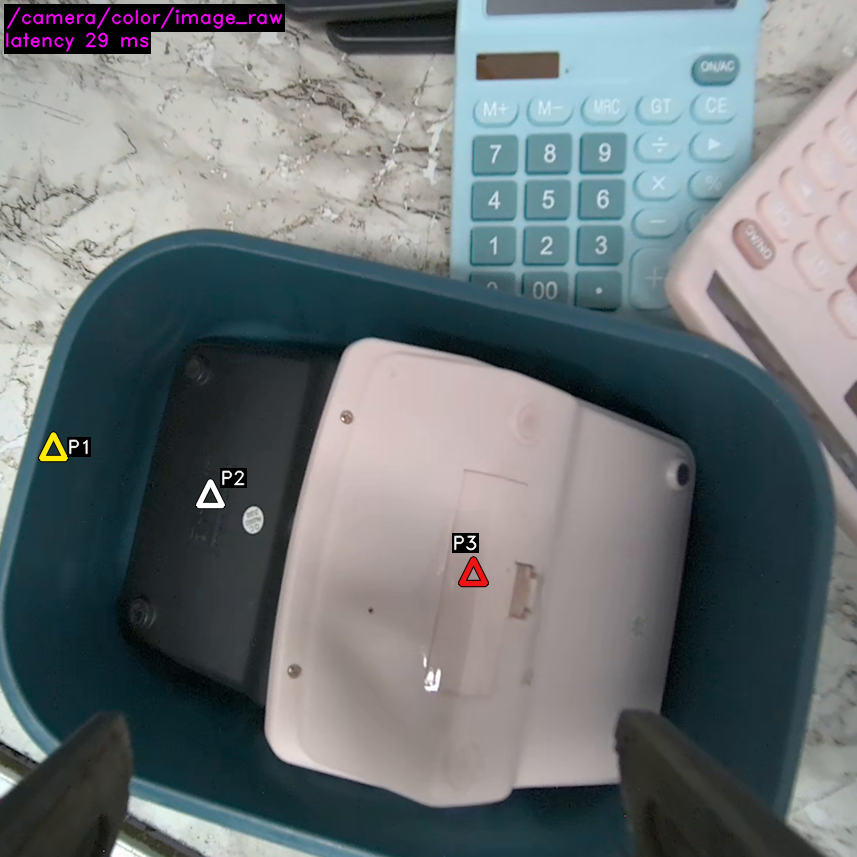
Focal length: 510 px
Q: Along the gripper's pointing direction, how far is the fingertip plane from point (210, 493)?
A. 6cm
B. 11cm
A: B.
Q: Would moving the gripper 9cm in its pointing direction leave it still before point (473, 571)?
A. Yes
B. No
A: B.
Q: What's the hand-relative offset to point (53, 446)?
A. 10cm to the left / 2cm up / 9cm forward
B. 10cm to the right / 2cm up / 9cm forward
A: A.
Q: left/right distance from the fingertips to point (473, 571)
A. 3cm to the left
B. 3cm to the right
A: B.
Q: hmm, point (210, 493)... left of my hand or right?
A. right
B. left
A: B.
